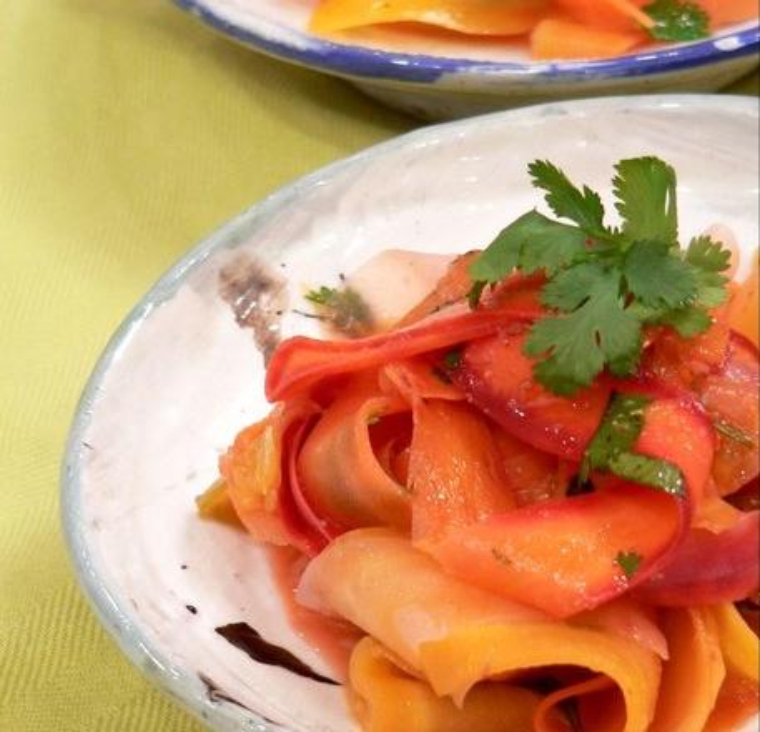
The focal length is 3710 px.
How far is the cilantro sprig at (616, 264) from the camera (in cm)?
68.9
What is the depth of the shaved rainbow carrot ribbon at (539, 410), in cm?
68.6
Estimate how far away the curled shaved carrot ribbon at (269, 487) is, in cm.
70.7
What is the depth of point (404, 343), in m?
0.703
